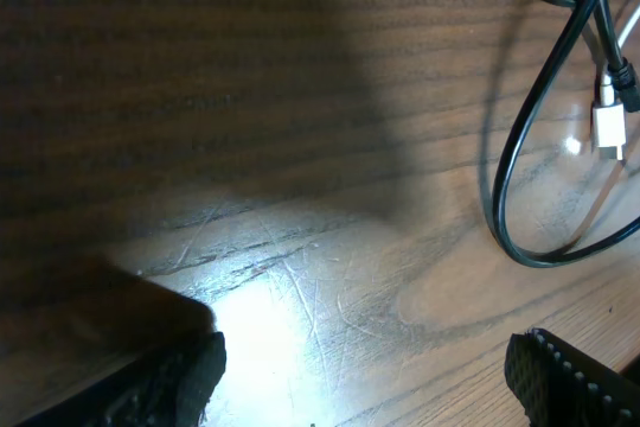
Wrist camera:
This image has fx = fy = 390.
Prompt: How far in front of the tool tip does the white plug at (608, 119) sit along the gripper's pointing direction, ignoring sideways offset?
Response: 8 cm

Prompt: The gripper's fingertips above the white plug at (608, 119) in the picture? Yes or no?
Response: No

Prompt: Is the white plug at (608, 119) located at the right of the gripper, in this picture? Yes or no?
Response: Yes

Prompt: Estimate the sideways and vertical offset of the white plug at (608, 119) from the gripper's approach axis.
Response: 10 cm to the right, then 4 cm up

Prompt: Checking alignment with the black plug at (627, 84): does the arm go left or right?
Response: Right

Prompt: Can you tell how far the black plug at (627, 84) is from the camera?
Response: 15 cm

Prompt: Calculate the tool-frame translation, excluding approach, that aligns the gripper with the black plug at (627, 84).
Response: 10 cm to the right, then 5 cm up

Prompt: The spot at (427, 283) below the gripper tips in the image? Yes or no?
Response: No

